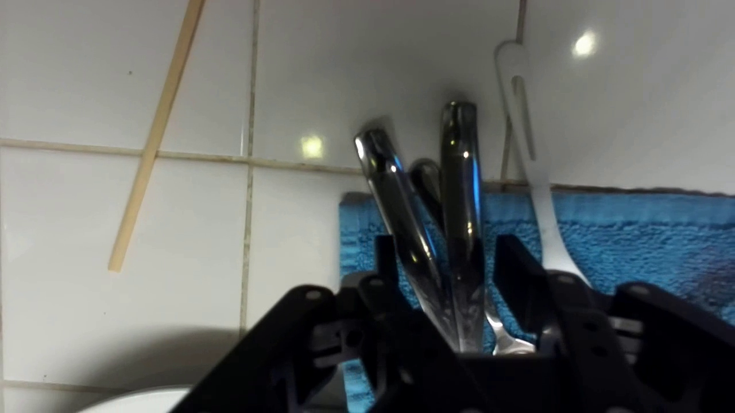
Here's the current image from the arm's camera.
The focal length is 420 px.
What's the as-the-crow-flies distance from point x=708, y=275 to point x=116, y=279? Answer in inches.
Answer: ~10.3 inches
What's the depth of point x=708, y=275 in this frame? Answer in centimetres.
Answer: I'd say 18.4 centimetres.
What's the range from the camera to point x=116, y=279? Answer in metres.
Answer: 0.189 metres, roughly.
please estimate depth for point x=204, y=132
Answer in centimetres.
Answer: Estimated at 18.2 centimetres.
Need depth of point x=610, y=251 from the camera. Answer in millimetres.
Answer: About 185 millimetres from the camera.
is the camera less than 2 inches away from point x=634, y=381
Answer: nope
